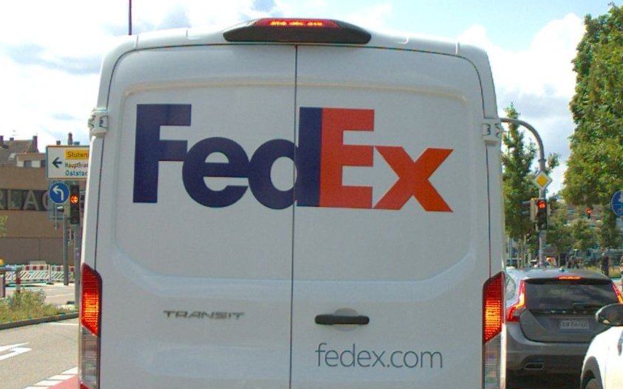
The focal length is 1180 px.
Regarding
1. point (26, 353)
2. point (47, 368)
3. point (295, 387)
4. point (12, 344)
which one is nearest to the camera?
point (295, 387)

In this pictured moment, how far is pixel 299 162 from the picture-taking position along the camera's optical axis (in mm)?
5208

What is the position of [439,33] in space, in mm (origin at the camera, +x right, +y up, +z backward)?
(574, 689, -5314)

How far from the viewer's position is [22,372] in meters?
15.5

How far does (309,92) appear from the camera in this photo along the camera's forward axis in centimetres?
529

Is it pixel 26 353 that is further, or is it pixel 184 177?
pixel 26 353

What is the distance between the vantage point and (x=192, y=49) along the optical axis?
5.35m

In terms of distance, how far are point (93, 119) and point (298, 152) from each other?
91 cm

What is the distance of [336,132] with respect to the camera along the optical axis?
5.26 metres

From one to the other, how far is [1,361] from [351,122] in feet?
42.5

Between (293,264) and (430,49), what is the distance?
1.12 m

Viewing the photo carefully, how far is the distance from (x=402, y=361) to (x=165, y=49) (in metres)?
1.71

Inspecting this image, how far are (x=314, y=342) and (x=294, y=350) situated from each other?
0.11 m

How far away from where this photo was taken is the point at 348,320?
507 centimetres

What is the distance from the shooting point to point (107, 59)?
5.32 meters

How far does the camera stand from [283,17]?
206 inches

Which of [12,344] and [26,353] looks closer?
[26,353]

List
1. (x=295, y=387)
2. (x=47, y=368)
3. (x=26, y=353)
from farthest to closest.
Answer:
1. (x=26, y=353)
2. (x=47, y=368)
3. (x=295, y=387)

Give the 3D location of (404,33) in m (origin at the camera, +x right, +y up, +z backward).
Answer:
(0.42, 0.69, -5.31)

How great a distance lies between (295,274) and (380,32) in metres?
1.08

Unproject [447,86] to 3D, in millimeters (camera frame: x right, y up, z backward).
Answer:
(606, 458, -5264)

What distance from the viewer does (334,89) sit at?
5235 mm
